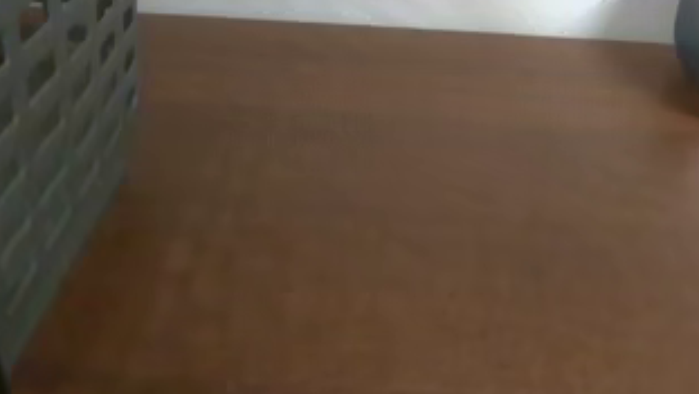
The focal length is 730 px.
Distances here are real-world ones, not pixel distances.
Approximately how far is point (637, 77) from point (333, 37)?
0.244 m

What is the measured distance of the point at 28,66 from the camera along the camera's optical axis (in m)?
0.260

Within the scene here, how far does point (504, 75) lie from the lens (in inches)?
21.58

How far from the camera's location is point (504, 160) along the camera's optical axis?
1.482ft

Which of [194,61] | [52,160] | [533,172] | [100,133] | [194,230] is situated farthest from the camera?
[194,61]

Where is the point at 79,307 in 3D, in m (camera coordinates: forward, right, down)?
(0.347, -0.124, 0.050)

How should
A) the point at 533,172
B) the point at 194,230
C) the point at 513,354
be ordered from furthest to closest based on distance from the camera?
1. the point at 533,172
2. the point at 194,230
3. the point at 513,354

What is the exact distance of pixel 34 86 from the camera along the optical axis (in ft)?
0.898

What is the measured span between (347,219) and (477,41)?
26.4 centimetres

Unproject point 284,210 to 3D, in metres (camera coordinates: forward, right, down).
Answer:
(0.408, -0.036, 0.007)

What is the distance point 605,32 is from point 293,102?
28.7cm

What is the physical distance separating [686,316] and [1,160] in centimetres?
30.2

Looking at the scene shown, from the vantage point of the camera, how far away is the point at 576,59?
0.572m

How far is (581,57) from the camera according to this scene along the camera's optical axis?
57.7 cm

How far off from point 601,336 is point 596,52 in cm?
32.1

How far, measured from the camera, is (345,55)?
57.3 cm

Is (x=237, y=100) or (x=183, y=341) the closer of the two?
(x=183, y=341)

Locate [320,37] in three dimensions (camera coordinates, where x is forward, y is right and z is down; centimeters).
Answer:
(60.1, -2.4, -13.4)

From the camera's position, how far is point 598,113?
19.74 inches

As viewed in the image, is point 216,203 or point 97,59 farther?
point 216,203

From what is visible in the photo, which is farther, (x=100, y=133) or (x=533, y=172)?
(x=533, y=172)

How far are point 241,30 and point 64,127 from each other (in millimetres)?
322

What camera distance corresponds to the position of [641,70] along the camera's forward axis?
1.834 ft
